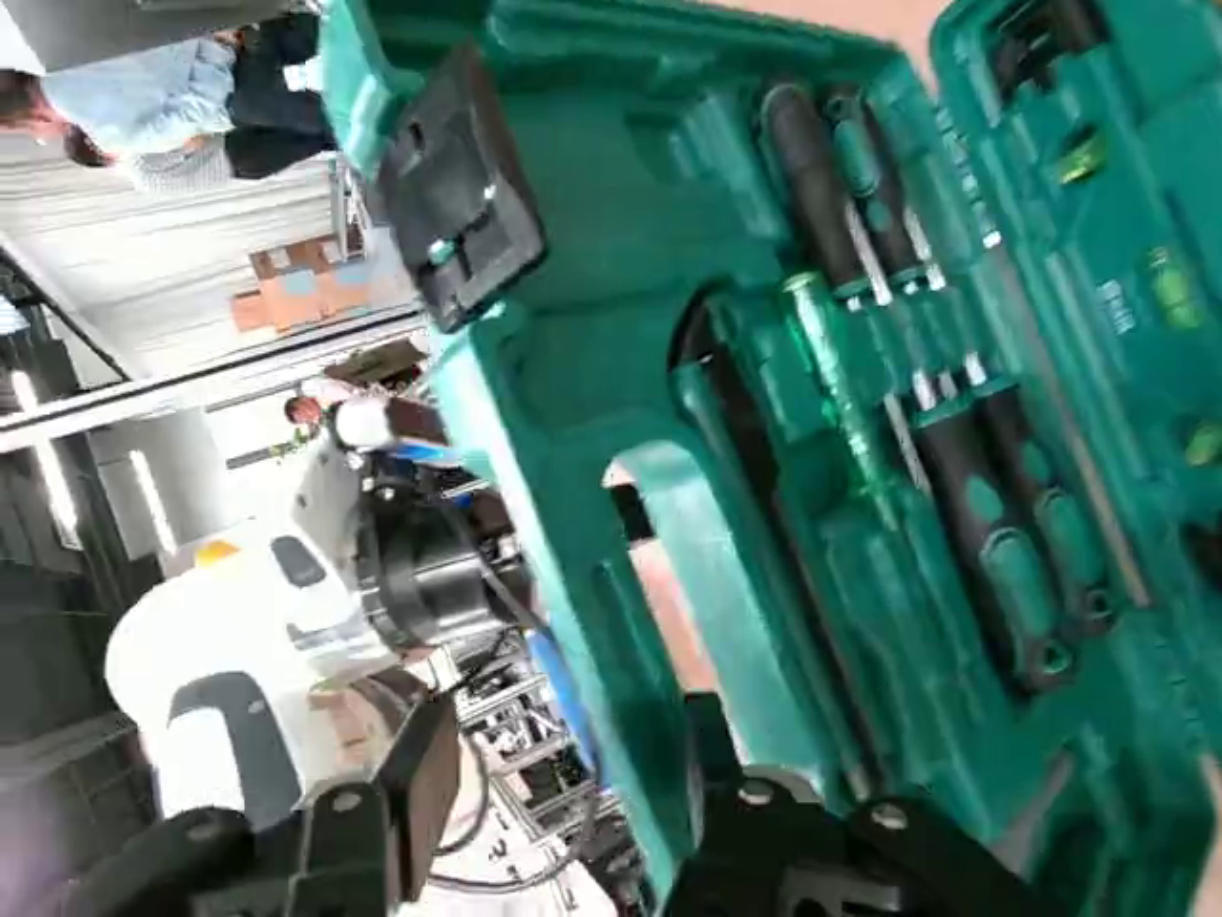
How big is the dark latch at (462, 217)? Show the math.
Real size: about 4.4 cm
Opposite edges: (418, 94), (492, 299)
Size in the image = sqrt((492 - 418)^2 + (299 - 94)^2) = 218 px
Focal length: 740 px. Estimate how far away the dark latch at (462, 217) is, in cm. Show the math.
Depth = focal length * real size / size in the image = 740 * 4.4 / 218 = 14.9 cm
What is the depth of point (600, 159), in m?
0.190
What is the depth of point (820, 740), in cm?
17.9
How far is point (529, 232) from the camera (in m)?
0.137
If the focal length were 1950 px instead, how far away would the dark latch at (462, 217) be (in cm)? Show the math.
Depth = focal length * real size / size in the image = 1950 * 4.4 / 218 = 39.4 cm
